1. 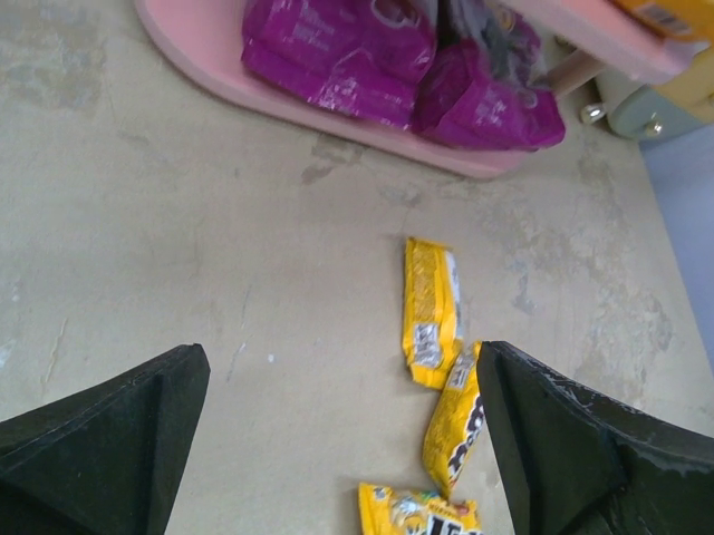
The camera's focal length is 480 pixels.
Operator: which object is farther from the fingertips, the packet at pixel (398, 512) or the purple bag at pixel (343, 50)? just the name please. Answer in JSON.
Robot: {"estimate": "purple bag"}
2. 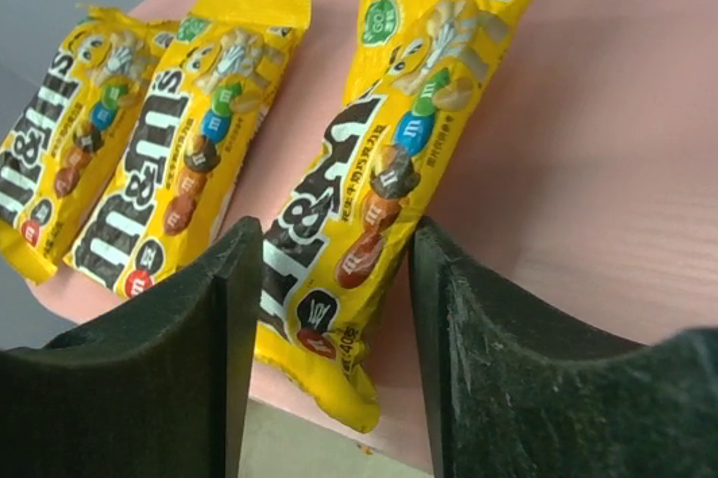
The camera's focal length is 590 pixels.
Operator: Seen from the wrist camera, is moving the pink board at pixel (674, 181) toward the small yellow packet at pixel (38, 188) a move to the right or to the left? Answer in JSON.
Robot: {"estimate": "left"}
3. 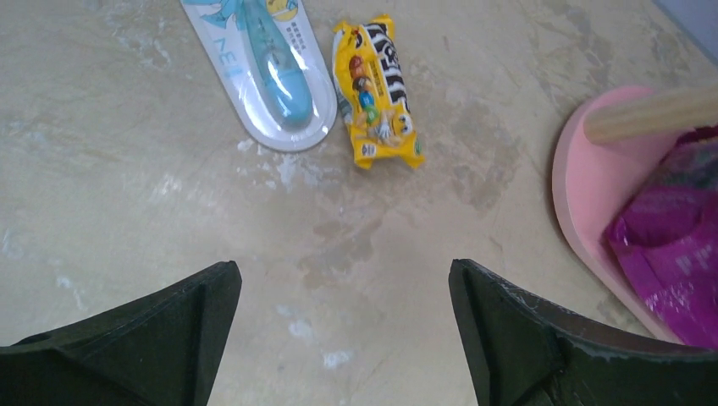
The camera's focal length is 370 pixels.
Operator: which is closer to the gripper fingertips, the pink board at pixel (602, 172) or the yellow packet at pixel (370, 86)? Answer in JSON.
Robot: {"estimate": "yellow packet"}
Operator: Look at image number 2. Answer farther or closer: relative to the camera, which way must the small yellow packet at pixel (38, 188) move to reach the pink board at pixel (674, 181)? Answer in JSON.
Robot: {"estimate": "closer"}
